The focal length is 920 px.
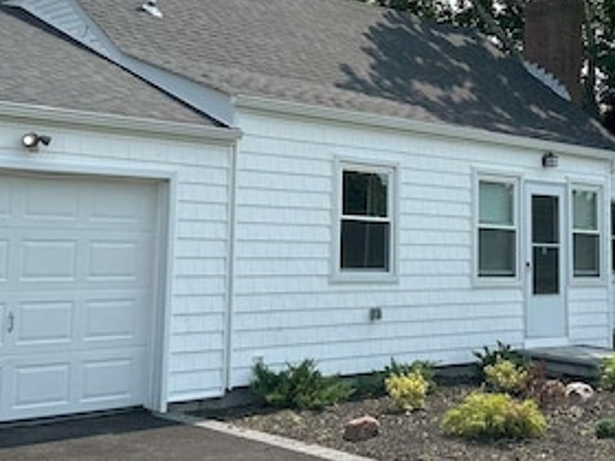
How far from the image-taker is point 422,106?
1259 centimetres

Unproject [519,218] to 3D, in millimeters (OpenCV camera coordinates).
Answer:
(3055, -185, 13168)

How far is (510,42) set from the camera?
23.8m

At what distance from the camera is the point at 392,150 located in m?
11.6

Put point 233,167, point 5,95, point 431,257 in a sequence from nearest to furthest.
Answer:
point 5,95 < point 233,167 < point 431,257

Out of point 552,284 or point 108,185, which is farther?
point 552,284

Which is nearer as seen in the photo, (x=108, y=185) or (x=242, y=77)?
(x=108, y=185)

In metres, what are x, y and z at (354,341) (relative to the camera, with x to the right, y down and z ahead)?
(0.58, 1.32, 11.22)

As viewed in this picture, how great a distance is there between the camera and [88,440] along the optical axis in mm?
8230

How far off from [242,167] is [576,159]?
636 centimetres

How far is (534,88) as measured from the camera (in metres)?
16.8

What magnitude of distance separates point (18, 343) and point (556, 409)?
5500 mm

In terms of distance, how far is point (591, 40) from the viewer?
2431 cm

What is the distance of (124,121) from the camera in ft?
29.4

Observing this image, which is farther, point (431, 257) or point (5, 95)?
point (431, 257)

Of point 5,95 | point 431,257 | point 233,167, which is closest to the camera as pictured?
point 5,95

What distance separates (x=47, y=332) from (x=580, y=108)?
1173cm

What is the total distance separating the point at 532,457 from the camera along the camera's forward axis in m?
7.86

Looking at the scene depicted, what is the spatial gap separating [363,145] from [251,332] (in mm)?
2734

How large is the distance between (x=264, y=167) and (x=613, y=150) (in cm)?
734

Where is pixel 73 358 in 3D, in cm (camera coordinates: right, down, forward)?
(-225, 122, 908)

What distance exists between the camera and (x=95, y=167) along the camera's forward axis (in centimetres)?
886

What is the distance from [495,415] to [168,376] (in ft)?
10.8
